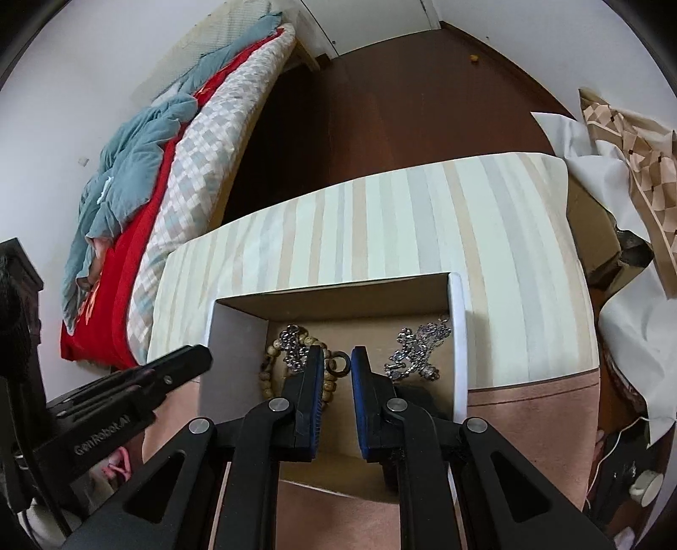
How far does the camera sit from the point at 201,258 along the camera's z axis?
352 millimetres

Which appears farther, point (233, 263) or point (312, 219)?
point (233, 263)

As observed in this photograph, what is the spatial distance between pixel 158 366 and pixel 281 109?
1.762 metres

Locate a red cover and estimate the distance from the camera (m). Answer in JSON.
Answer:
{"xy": [122, 262], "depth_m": 0.405}

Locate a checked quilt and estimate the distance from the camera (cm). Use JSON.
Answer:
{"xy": [211, 169], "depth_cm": 48.9}

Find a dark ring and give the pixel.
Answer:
(341, 363)

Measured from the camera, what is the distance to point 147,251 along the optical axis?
41.3 centimetres

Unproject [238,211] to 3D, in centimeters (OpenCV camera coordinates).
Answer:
(-45.4, -35.4, 111.9)

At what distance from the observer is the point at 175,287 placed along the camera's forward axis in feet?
1.198

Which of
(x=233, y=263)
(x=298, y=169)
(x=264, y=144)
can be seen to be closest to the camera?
(x=233, y=263)

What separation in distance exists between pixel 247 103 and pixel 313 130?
1.785 ft

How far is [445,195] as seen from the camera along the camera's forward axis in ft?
0.697

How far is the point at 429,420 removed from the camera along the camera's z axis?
6.8 cm

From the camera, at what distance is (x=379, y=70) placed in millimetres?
1115

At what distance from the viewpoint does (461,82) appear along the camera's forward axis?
2.722 feet

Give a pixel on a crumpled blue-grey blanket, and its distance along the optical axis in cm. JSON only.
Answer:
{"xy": [136, 161], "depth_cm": 48.3}

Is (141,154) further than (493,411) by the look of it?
Yes

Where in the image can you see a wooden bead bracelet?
(267, 373)

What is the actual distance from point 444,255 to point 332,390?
14.0cm

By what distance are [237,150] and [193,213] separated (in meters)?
0.224

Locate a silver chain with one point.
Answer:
[291, 342]

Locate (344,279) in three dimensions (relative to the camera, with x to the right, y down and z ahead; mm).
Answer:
(7, -7, 231)

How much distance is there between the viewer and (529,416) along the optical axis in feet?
0.418
